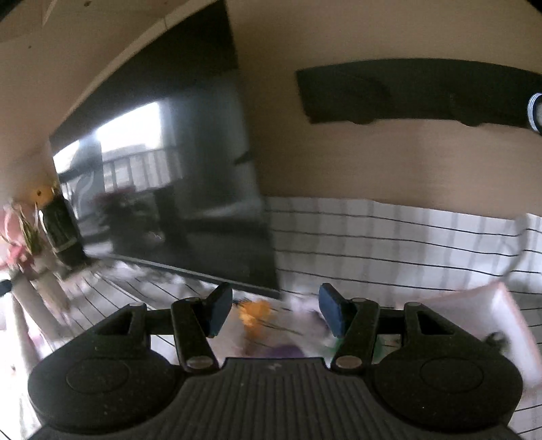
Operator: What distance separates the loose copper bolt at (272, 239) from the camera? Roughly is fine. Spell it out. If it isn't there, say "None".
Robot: None
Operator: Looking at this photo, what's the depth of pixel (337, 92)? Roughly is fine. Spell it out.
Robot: Twenty-nine centimetres
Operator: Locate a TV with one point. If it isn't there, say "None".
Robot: (176, 190)
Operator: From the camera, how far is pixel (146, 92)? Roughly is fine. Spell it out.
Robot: Twenty-nine centimetres
